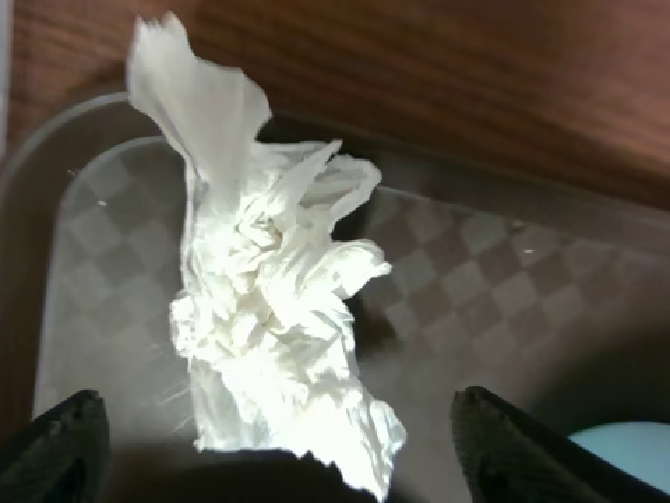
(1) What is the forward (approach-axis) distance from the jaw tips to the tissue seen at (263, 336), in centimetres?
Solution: 3.1 centimetres
